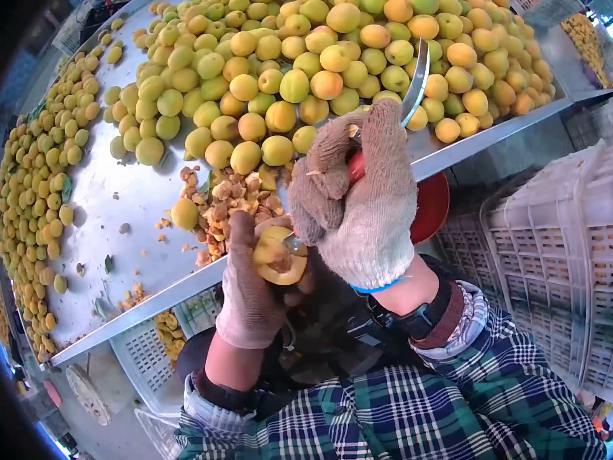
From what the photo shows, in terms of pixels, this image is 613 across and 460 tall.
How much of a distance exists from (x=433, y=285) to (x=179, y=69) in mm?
444

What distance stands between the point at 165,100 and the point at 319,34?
25.2 centimetres

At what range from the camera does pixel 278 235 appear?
21.7 centimetres

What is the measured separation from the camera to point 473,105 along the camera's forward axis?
265 mm

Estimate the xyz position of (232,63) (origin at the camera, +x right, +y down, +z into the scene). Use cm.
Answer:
(-11.6, -23.9, 26.9)

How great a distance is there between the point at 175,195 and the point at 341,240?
307 mm

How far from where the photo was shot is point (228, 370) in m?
0.205

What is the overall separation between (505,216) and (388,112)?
1.469 feet

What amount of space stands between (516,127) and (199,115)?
0.547 m

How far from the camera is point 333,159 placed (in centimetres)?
13.9

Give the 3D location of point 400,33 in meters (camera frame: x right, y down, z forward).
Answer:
(0.126, -0.288, 0.233)

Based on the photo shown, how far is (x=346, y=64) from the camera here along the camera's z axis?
24.7 centimetres

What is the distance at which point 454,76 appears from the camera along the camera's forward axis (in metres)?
0.243

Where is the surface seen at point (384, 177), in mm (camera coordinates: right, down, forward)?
(43, -30, 125)

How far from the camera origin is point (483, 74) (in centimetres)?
22.4

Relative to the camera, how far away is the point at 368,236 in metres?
0.142

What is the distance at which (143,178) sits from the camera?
0.344m

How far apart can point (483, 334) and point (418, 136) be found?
306 mm
